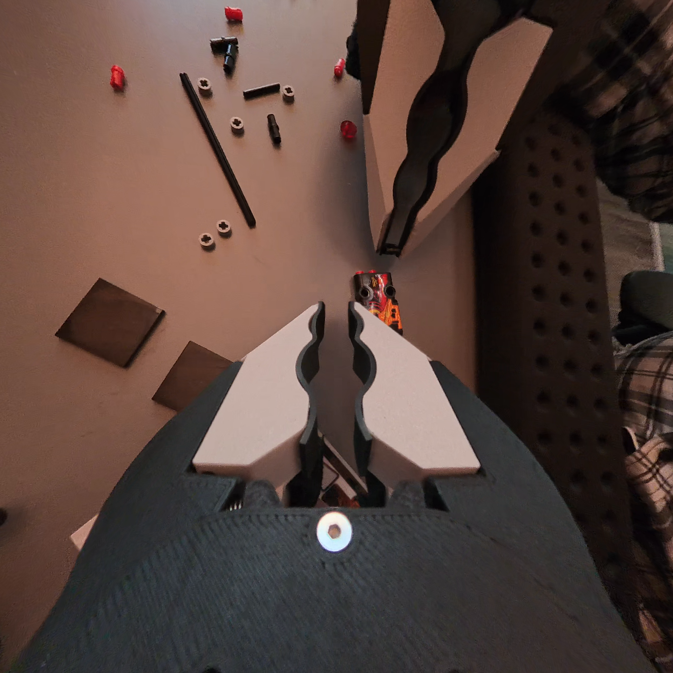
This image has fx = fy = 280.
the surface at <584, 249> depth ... 20 centimetres
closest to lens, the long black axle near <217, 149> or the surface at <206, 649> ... the surface at <206, 649>
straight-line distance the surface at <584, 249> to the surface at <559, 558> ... 23 centimetres
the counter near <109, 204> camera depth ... 14 centimetres
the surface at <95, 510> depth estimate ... 12 centimetres
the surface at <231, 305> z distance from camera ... 15 centimetres
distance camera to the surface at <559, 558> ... 5 centimetres
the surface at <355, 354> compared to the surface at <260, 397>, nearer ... the surface at <260, 397>
